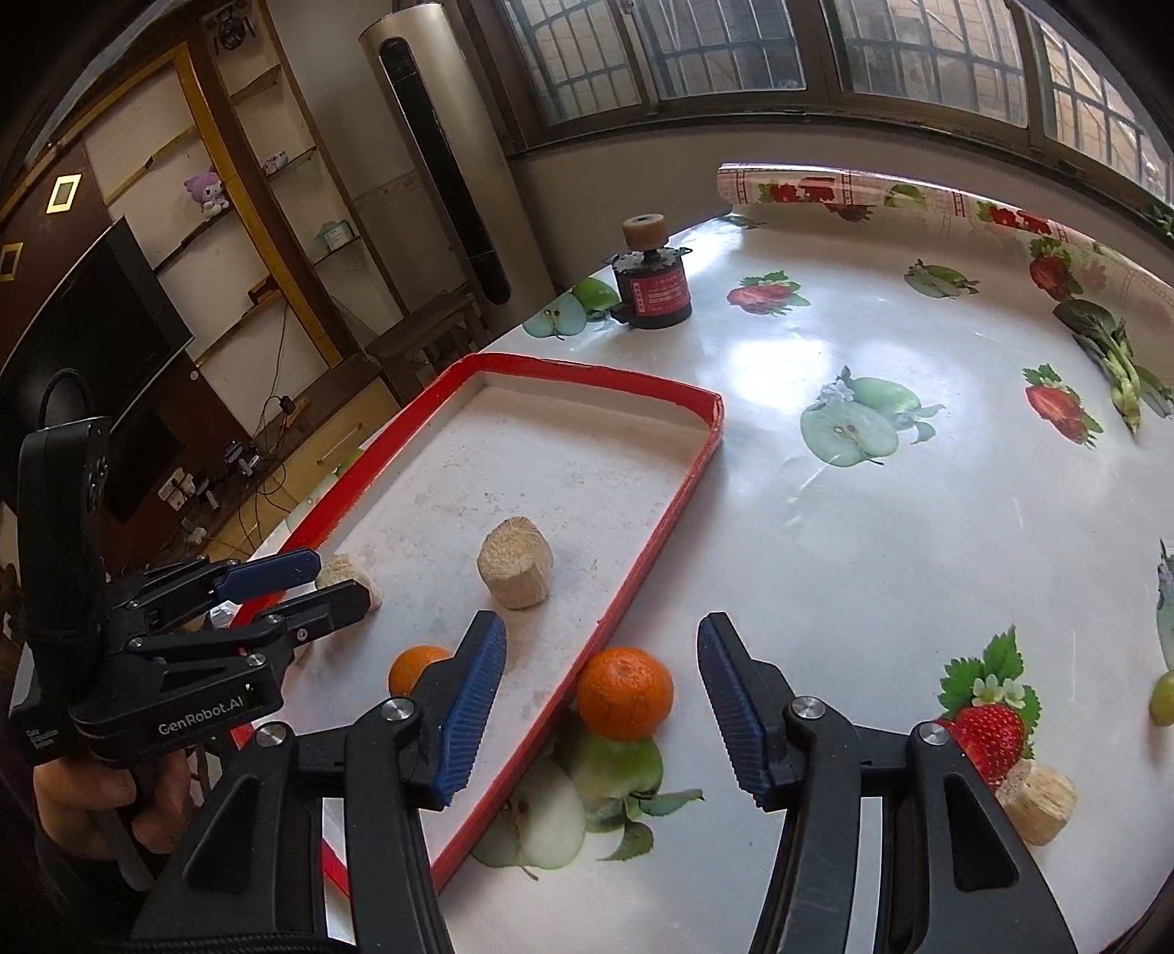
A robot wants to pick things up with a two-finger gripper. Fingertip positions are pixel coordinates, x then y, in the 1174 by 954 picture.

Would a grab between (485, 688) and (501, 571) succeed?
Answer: No

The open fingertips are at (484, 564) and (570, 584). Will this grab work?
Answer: Yes

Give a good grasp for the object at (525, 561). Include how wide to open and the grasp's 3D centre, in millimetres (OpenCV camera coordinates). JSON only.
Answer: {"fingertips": [[476, 608], [569, 538]], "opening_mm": 57, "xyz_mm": [-37, 33, 215]}

